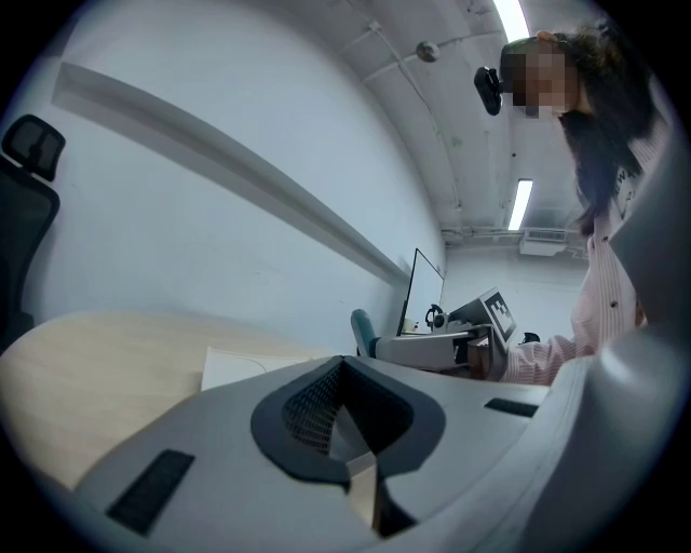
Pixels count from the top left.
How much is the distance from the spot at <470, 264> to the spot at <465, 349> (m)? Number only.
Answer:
4.07
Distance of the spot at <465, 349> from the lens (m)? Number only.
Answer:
0.14
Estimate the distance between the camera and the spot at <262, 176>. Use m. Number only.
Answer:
0.70
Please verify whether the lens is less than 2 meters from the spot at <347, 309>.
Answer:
Yes.
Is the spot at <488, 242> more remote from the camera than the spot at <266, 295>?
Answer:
Yes.
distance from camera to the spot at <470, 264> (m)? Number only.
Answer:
3.17
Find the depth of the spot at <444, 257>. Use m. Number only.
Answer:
3.32
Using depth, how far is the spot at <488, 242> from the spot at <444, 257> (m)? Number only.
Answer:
1.13
